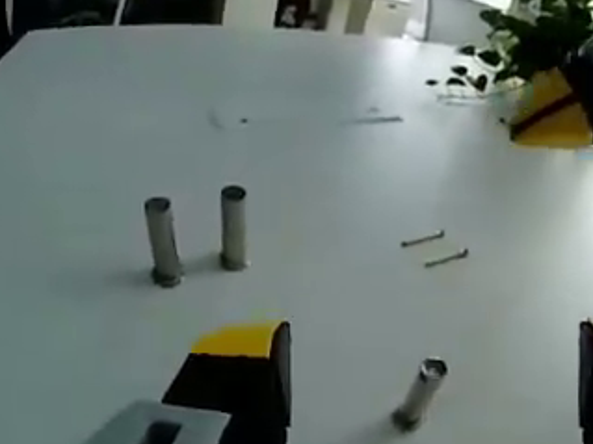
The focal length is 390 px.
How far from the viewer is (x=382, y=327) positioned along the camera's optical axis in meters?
0.278

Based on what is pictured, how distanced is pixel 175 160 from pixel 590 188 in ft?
1.944

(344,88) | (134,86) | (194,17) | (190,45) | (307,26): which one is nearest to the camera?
(134,86)

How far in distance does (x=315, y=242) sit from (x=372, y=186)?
12.1 cm

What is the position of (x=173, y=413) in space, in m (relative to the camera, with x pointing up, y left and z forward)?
(-0.039, 0.028, 0.072)

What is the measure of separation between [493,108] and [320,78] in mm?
373

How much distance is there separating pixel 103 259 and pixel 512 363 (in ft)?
1.063

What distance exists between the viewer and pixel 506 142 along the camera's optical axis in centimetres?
58.7

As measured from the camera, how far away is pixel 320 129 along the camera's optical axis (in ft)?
1.736

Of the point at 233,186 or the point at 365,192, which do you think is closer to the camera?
the point at 233,186

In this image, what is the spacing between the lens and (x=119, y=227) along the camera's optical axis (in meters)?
0.328

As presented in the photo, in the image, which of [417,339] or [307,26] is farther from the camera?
[307,26]

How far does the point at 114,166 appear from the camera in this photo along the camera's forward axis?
0.396m

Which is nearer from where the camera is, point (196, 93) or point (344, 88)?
point (196, 93)

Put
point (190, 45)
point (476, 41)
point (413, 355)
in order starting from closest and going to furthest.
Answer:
point (413, 355) < point (190, 45) < point (476, 41)

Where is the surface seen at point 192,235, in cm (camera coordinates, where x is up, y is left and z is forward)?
(-1.3, 9.1, 33.5)

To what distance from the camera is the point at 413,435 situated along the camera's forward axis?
0.209 metres

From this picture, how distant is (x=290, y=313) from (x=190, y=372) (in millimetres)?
195

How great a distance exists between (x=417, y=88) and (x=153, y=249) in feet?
2.168

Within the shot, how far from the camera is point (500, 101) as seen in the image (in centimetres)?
78.8

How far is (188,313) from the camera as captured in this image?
0.893 ft

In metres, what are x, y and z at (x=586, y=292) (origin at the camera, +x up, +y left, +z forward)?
(-0.083, -0.273, 0.305)

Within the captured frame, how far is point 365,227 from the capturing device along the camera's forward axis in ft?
1.214
